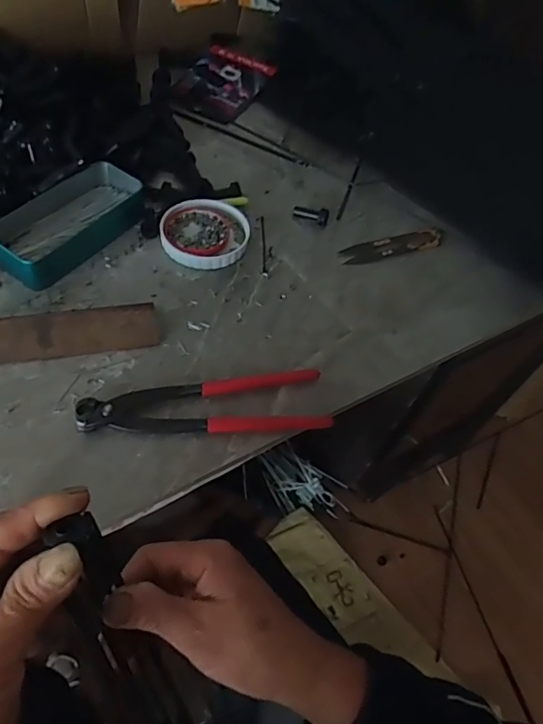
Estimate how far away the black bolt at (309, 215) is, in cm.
57.6
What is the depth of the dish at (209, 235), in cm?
55.5
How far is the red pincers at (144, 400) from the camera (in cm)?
42.2
